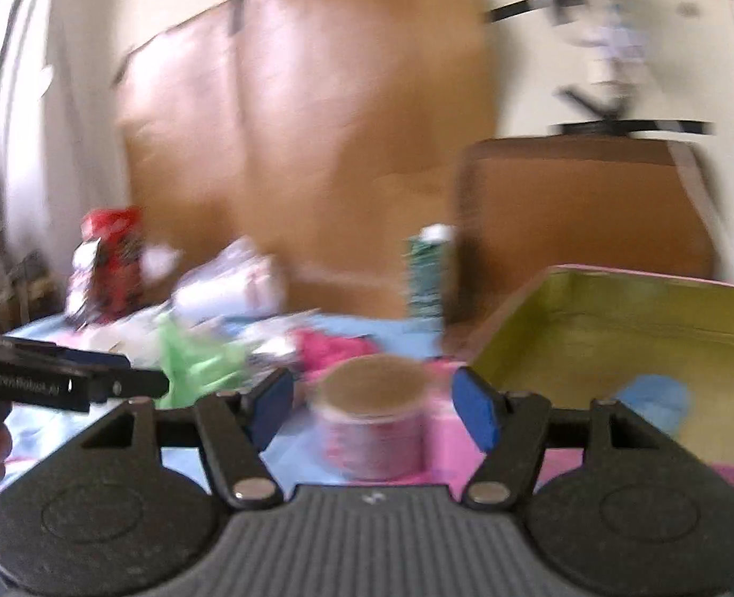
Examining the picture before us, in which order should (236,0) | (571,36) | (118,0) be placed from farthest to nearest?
(118,0), (236,0), (571,36)

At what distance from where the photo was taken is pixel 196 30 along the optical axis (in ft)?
1.83

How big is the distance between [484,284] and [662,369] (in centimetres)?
25.6

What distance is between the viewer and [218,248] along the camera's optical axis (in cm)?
68.8

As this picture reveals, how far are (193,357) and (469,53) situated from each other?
1.521ft

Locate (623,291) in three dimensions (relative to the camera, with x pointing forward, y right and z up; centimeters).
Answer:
(37.8, 28.5, 0.5)

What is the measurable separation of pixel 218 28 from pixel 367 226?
44.7cm

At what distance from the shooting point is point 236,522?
0.05 m

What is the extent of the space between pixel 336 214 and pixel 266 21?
0.34 m

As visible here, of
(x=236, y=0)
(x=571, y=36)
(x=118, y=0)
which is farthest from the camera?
(x=118, y=0)

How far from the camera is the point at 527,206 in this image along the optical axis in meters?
0.45

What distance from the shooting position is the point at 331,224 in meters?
0.58

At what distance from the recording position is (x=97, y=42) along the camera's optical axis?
26.06 inches

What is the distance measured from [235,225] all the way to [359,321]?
0.30m

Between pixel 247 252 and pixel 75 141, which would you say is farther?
pixel 75 141

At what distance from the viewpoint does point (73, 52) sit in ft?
2.09

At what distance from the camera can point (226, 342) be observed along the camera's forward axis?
38.0 cm

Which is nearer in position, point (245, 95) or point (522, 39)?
point (522, 39)

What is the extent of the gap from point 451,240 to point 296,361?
0.909ft

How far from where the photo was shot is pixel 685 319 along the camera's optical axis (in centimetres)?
33.6

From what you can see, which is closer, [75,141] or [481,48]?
[481,48]

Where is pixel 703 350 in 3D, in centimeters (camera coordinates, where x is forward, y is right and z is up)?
(31.1, 36.2, -6.1)

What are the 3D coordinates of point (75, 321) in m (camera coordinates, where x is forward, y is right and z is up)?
(0.558, -0.509, -0.045)
